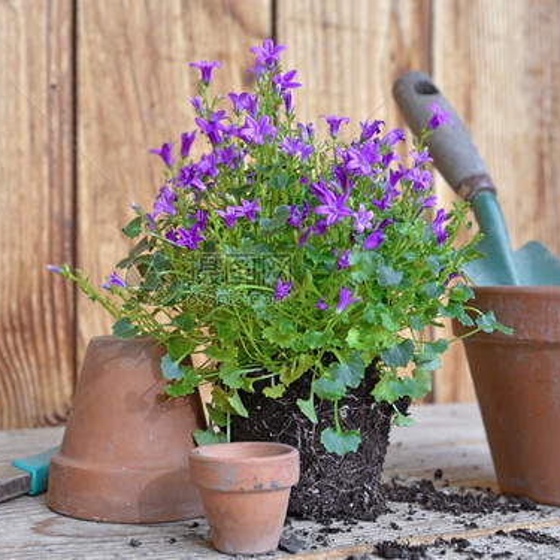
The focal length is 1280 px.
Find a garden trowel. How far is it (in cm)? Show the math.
Location: (477, 193)
Edges: (403, 73), (533, 284)
Size in the image = √((533 − 403)² + (284 − 73)²) = 248 px
Physical size ≈ 19.6 cm
Distance from the camera = focal length × physical size / size in the image = 1280 × 19.6 / 248 = 101.2 cm
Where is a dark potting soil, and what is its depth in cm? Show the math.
Location: (323, 466)
Edges: (241, 393), (384, 499)
Size in the image = √((384 − 241)² + (499 − 393)²) = 178 px
Physical size ≈ 11.6 cm
Distance from the camera = focal length × physical size / size in the image = 1280 × 11.6 / 178 = 83.4 cm
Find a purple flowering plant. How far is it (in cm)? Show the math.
Location: (291, 256)
Edges: (135, 206), (502, 327)
Size in the image = √((502 − 135)² + (327 − 206)²) = 386 px
Physical size ≈ 24.5 cm
Distance from the camera = focal length × physical size / size in the image = 1280 × 24.5 / 386 = 81.2 cm
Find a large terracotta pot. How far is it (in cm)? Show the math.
Location: (126, 441)
Edges: (124, 521), (127, 339)
Size in the image = √((127 − 124)² + (521 − 339)²) = 182 px
Physical size ≈ 11.9 cm
Distance from the camera = focal length × physical size / size in the image = 1280 × 11.9 / 182 = 83.7 cm
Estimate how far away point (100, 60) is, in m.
1.21
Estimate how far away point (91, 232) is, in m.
1.21
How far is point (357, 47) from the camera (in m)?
1.32
